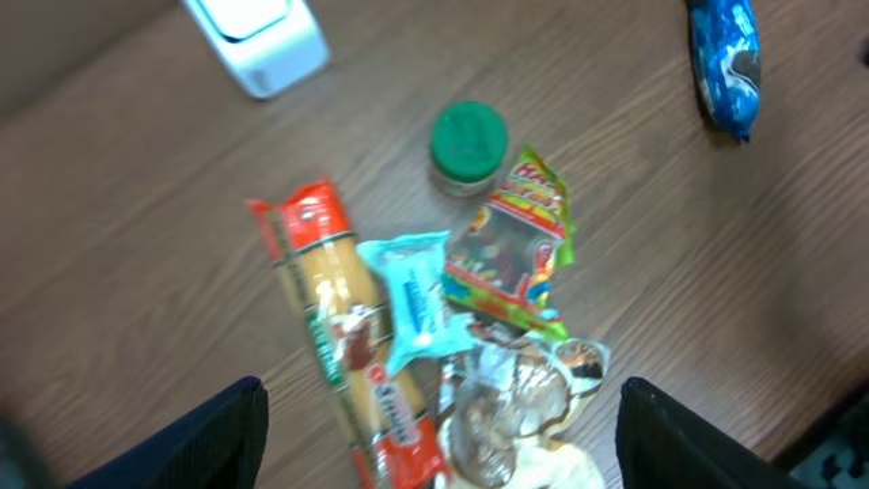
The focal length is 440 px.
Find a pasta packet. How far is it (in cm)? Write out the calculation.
Position in the image: (384, 421)
Opposite edges: (316, 353), (387, 323)
Size in pixels = √((387 - 316)² + (353 - 323)²) = 77 px
Real size ≈ 6.9 cm
Distance = focal length × real size / size in pixels = 440 × 6.9 / 77 = 39.4 cm
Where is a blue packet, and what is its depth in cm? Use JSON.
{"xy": [725, 45], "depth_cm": 43.0}
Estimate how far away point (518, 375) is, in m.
0.389
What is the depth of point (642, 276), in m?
0.444
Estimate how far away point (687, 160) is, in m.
0.457
